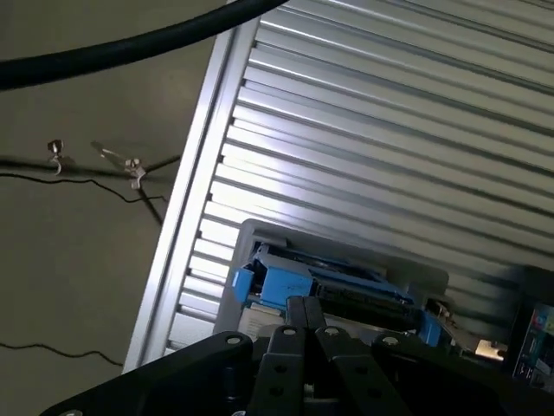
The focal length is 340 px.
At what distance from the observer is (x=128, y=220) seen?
48.82 inches

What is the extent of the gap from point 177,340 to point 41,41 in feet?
4.68

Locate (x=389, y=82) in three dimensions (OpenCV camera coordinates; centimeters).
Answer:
(11.4, -13.0, 34.3)

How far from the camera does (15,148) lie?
1.29m

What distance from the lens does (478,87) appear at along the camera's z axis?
34.1 centimetres

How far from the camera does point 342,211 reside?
0.35 metres

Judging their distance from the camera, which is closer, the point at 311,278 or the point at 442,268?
the point at 311,278

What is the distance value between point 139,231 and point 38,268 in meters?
0.42

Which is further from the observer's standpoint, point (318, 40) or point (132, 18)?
point (132, 18)

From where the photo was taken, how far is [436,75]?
0.34 meters

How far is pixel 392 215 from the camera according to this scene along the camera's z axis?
0.35 meters

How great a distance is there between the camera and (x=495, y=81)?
0.34 metres

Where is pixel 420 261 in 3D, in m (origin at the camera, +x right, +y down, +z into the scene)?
(0.148, 0.051, 0.349)

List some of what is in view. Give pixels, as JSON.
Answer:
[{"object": "black cable", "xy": [130, 45]}]

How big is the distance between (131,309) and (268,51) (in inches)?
45.69

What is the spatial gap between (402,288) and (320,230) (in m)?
0.10

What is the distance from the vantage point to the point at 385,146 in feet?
1.13
